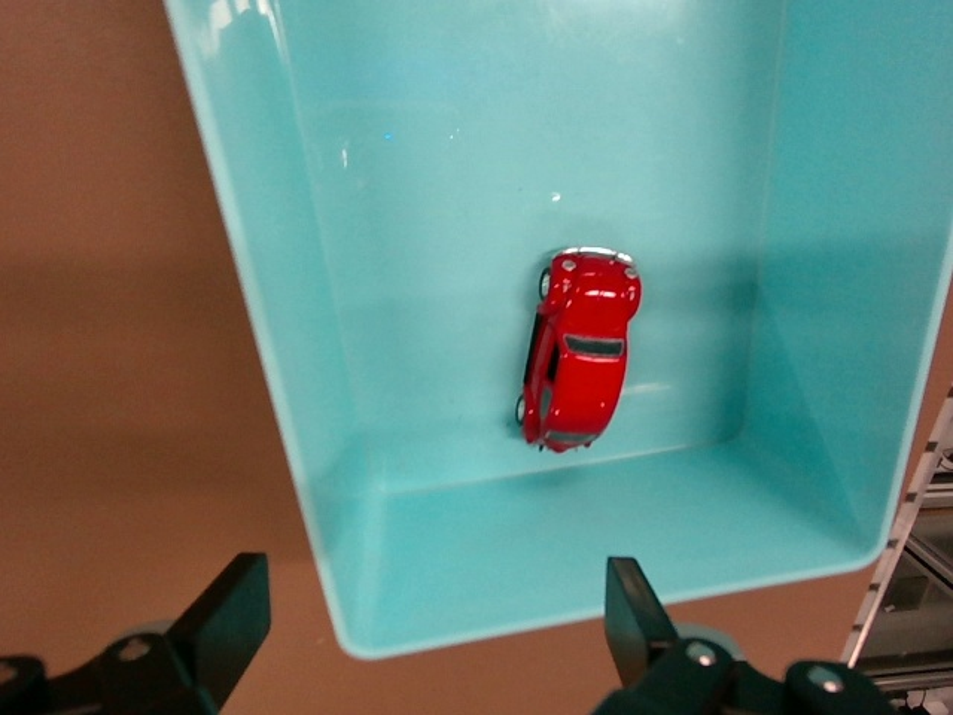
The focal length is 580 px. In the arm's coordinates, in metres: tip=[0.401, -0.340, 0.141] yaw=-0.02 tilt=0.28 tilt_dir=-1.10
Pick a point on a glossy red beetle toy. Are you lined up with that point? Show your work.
Glossy red beetle toy: at (578, 349)
Where the gripper would land: (417, 374)
Gap right in the picture ≈ 0.074 m
Gap up in the picture ≈ 0.022 m
Picture right, in the arm's axes = (cos(yaw), sin(yaw)) = (cos(-0.02), sin(-0.02)) = (1.000, -0.020)
Picture up, in the arm's axes = (-sin(yaw), cos(yaw)) = (0.020, 1.000)
Move = gap right · picture right + gap up · picture up = 0.074 · (1.000, -0.020) + 0.022 · (0.020, 1.000) = (0.074, 0.021) m
Target = tip + move = (0.401, -0.340) + (0.074, 0.021) = (0.475, -0.319) m
Length of the move = √(0.074² + 0.021²) = 0.077 m
Lined up (within 0.02 m)? 0.077 ≥ 0.02, so no
